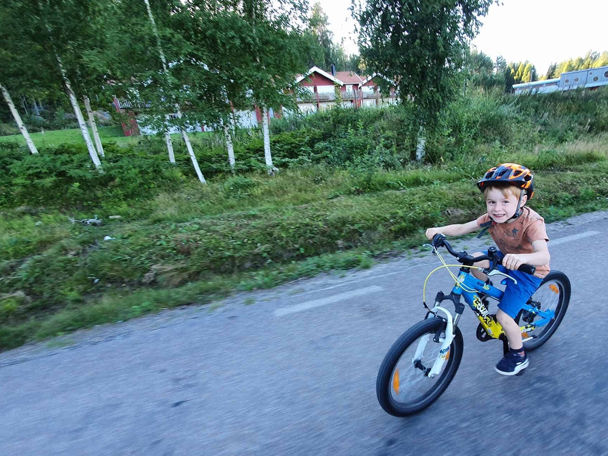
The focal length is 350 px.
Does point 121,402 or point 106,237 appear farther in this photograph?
point 106,237

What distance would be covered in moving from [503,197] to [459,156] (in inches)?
428

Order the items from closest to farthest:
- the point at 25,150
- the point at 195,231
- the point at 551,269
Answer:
the point at 551,269 < the point at 195,231 < the point at 25,150

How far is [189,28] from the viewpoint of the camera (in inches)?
365

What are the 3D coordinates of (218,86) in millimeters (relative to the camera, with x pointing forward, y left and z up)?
(9908, 2401, 3993)

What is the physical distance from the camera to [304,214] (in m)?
6.74

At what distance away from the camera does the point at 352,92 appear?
3941 cm

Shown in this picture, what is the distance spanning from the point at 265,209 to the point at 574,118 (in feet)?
59.1

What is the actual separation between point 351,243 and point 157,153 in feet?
34.6

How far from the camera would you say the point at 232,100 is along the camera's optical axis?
1027 centimetres

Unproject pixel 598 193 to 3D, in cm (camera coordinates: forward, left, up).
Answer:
(760, -654, 76)

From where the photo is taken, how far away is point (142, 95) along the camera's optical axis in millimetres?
9210

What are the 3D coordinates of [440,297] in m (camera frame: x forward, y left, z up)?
(2.41, -0.96, -0.49)

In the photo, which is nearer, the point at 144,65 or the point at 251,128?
the point at 144,65

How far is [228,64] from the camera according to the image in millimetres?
9740

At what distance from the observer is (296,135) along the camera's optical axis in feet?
51.1

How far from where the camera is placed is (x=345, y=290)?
4278 millimetres

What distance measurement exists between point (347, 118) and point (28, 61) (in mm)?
11276

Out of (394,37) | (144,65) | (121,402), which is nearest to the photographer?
(121,402)

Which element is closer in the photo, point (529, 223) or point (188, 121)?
point (529, 223)

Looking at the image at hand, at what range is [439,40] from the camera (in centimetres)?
1000

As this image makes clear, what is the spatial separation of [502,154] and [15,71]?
16078 millimetres

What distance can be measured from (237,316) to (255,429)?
1.63m
